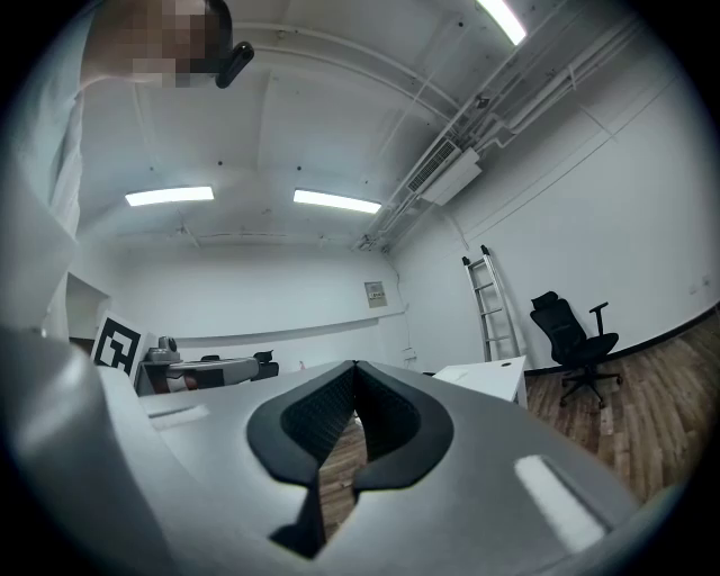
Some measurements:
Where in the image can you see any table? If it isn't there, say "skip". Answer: (486,375)
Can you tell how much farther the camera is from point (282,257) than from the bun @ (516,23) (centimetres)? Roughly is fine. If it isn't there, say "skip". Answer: skip
